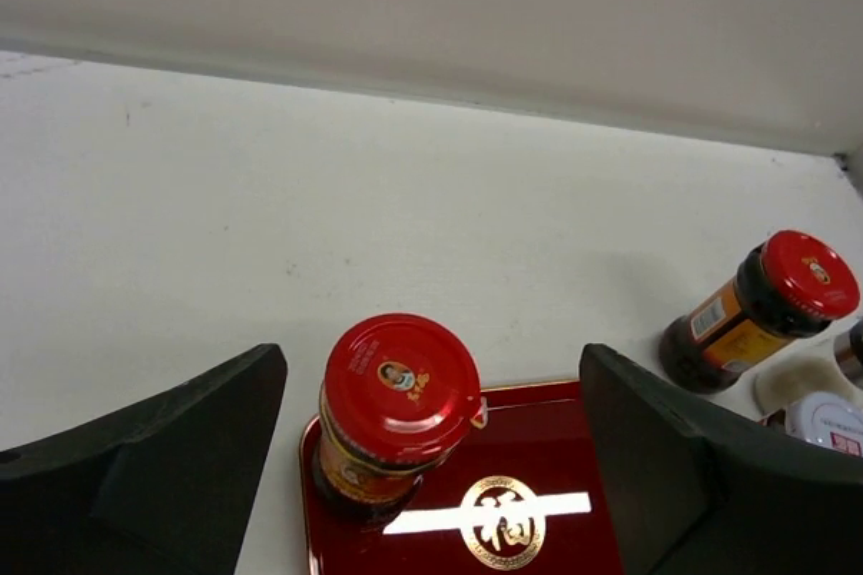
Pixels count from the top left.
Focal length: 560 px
Question: Distance of the tray at pixel 513,559 from the gripper fingertips in m?
Answer: The tray at pixel 513,559 is 0.238 meters away.

Question: What's the along-axis gap between the gripper tips and the red-capped jar at pixel 793,286 in m?
Answer: Roughly 0.136 meters ahead of the tips.

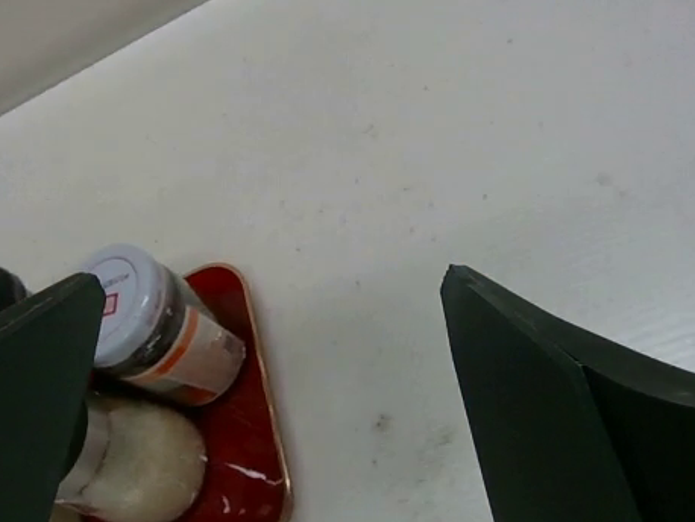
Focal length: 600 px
Question: Distance of the white-capped jar at pixel 161,343 from the gripper fingertips in m?
Answer: The white-capped jar at pixel 161,343 is 0.157 meters away.

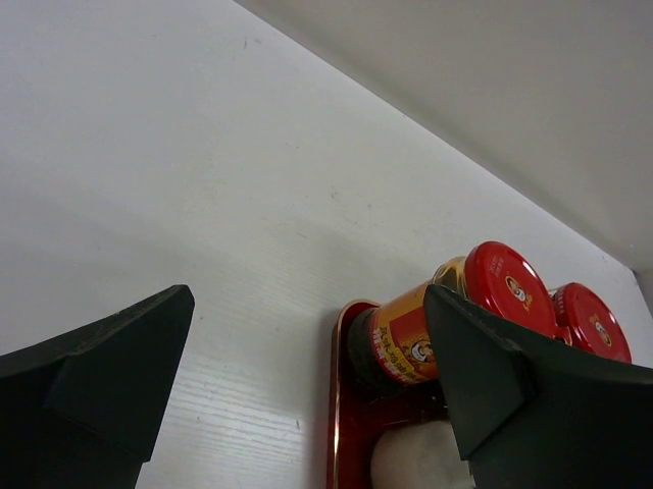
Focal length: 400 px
Question: Distance of the red-capped jar at pixel 582,311 from the gripper fingertips in m?
Answer: The red-capped jar at pixel 582,311 is 0.195 meters away.

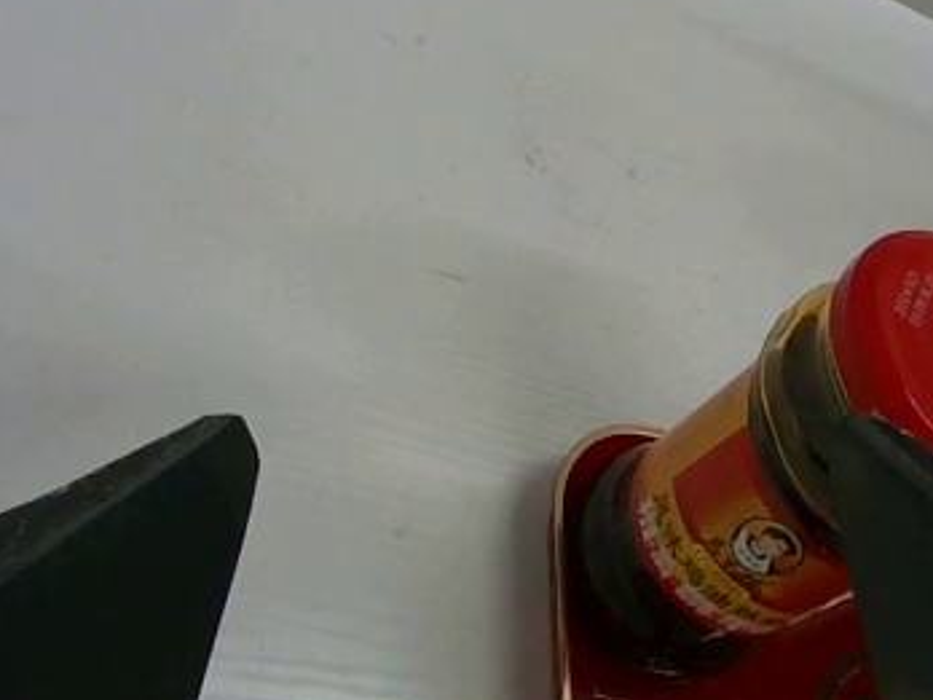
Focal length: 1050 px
Question: Distance of the red-capped jar at pixel 706,551 from the gripper fingertips in m?
Answer: The red-capped jar at pixel 706,551 is 0.105 meters away.

